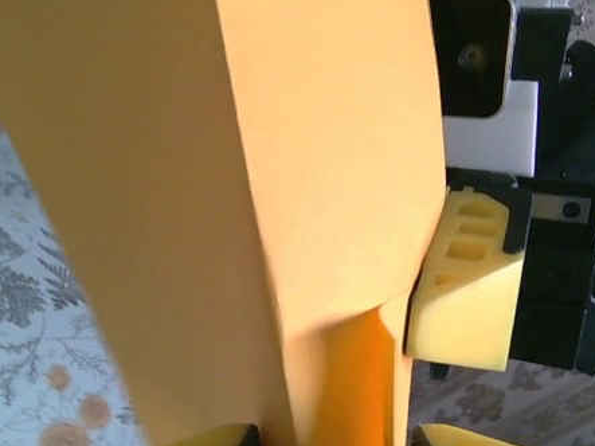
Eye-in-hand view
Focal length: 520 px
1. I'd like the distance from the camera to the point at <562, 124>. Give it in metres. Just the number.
0.237
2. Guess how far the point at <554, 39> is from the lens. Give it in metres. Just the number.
0.165
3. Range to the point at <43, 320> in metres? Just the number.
0.434
